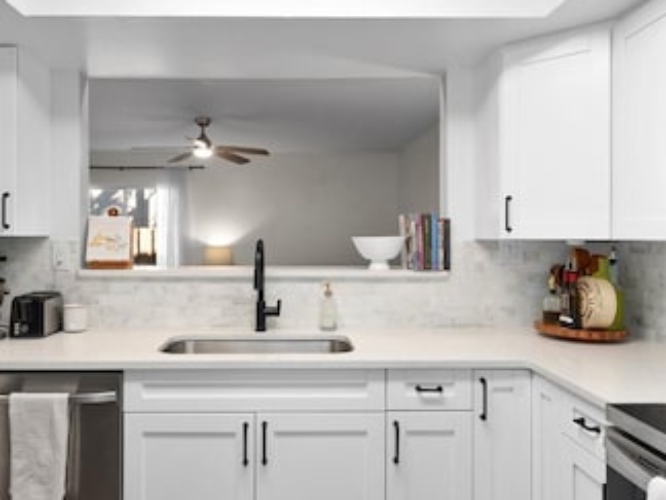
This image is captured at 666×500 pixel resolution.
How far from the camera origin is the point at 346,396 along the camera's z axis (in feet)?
7.34

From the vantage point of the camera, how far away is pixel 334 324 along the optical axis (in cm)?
283

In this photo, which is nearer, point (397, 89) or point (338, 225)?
point (397, 89)

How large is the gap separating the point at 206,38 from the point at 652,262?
6.01ft

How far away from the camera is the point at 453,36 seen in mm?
2422

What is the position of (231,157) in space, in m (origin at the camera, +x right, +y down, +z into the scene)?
(-0.79, -0.71, 5.12)

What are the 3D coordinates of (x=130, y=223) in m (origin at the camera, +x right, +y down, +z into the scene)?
(-0.89, -0.12, 2.91)

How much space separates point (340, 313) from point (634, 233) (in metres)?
1.21

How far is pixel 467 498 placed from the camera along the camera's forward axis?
227 centimetres

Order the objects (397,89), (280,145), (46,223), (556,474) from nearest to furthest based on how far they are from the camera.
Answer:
(556,474) → (46,223) → (397,89) → (280,145)

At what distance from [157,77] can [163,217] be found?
11.5ft

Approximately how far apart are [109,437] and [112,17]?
1.36 m

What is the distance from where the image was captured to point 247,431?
221cm

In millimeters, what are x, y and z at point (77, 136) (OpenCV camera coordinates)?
(-1094, -482, 2818)

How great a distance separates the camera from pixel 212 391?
221cm

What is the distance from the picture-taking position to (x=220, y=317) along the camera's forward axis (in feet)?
9.42

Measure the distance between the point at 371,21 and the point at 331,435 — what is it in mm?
1364

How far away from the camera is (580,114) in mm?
2379

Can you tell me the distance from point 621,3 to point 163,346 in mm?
1937

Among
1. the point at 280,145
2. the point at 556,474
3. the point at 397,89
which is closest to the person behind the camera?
the point at 556,474

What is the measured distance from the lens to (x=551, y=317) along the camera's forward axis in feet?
8.85

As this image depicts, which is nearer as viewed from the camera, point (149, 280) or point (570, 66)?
point (570, 66)

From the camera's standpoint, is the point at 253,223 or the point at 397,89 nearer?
the point at 397,89
